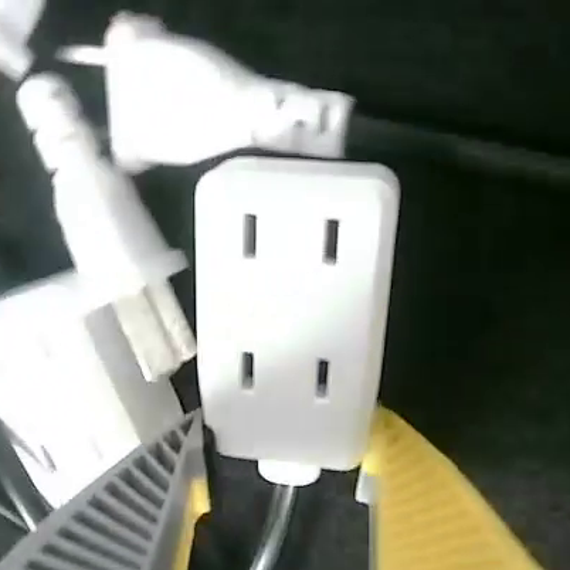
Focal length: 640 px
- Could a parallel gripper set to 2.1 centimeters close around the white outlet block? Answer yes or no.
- No.
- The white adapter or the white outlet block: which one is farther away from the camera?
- The white adapter.
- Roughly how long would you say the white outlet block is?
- 5.9 centimeters.
